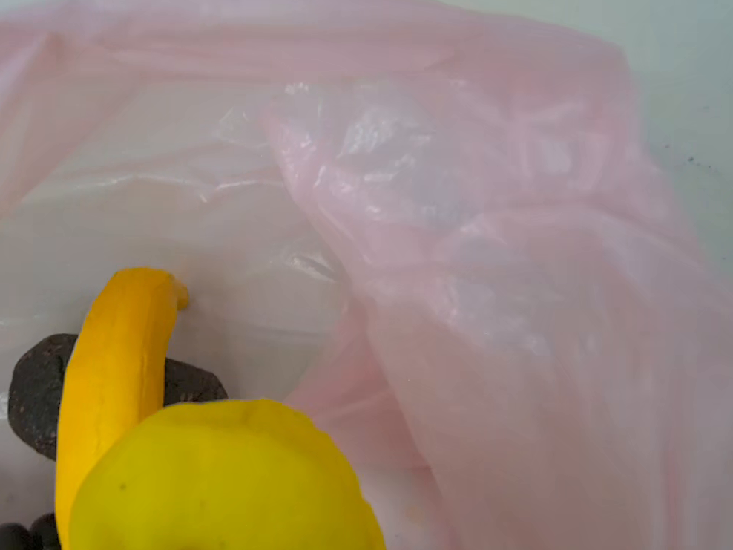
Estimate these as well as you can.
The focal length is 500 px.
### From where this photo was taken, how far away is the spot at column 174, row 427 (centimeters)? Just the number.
8.5

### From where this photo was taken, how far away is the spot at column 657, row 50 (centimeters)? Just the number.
29.3

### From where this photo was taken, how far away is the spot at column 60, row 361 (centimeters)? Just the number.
16.3

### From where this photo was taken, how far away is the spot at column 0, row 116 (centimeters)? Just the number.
9.0

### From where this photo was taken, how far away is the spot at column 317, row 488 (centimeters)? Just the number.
8.5

